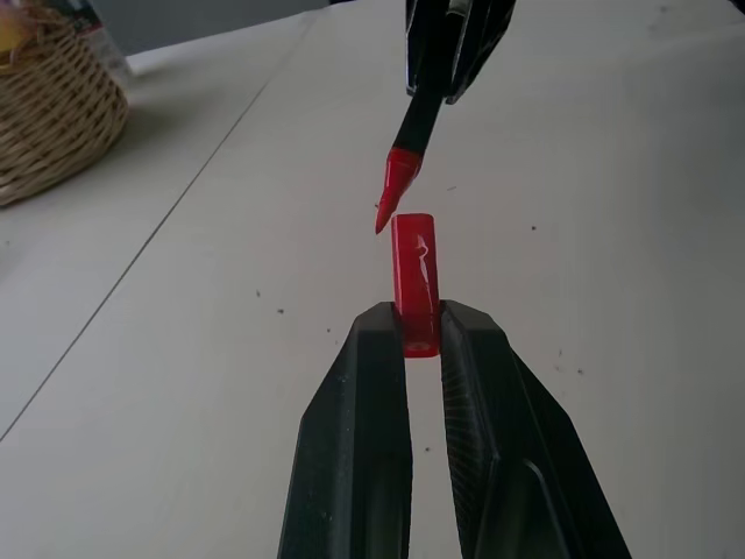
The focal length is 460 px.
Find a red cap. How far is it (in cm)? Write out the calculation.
Location: (412, 230)
Edge pixels: (412, 215), (420, 357)
Size in pixels = √((420 - 412)² + (357 - 215)²) = 142 px
Real size ≈ 3.3 cm
Distance from the camera = focal length × real size / size in pixels = 460 × 3.3 / 142 = 10.7 cm
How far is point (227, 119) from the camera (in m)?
0.410
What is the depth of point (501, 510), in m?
0.062
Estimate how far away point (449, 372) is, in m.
0.085
